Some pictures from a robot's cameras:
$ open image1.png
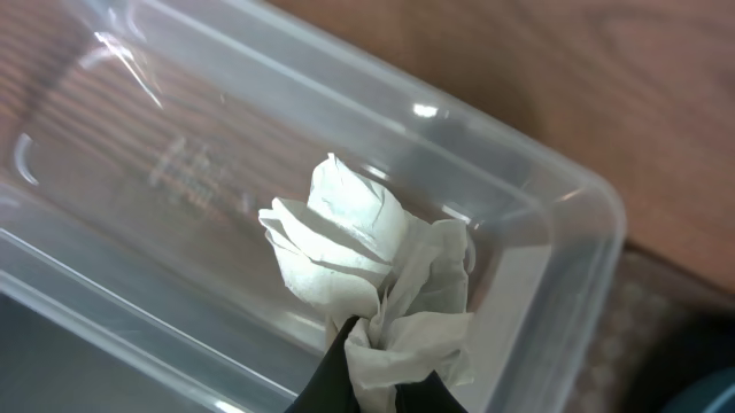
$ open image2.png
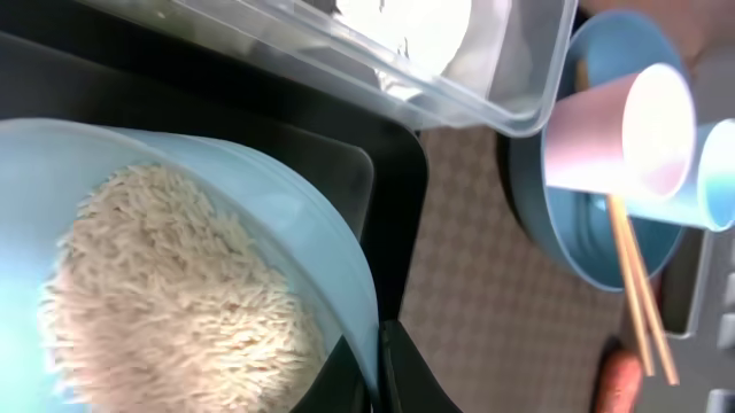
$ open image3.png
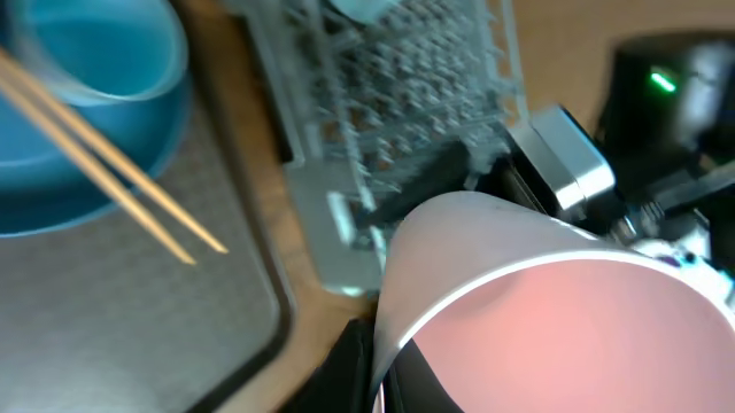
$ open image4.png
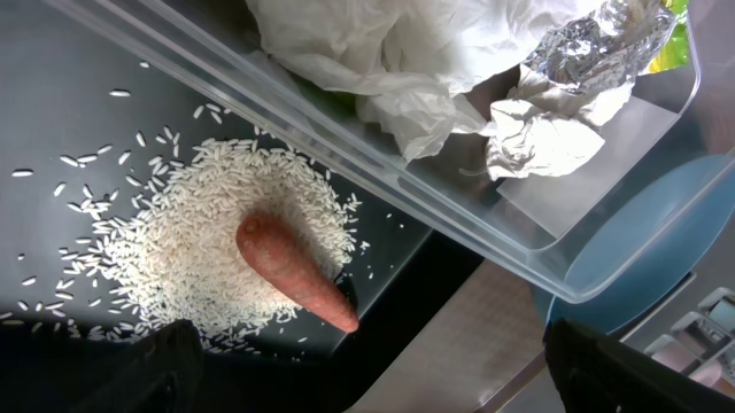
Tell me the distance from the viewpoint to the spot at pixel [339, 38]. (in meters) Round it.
It's about 0.15 metres away.

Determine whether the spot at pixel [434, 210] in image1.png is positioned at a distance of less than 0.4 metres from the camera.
yes

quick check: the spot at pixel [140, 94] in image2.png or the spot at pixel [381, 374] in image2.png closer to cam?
The spot at pixel [381, 374] in image2.png is closest.

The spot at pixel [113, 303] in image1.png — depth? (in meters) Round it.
Its depth is about 0.21 metres.

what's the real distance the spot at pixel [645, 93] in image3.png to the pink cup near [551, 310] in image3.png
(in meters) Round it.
Straight line: 0.15 metres.

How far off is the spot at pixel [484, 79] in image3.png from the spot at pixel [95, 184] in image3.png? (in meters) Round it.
About 0.61 metres.

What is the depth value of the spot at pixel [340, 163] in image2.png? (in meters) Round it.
0.21 metres, roughly.

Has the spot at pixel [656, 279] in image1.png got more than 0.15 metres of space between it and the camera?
yes

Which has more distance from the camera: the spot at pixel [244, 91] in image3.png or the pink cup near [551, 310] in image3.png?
Farther: the spot at pixel [244, 91] in image3.png

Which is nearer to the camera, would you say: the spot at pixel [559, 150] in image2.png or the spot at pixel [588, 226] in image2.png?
The spot at pixel [559, 150] in image2.png is closer.

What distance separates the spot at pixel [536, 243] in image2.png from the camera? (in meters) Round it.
0.29 metres, roughly.

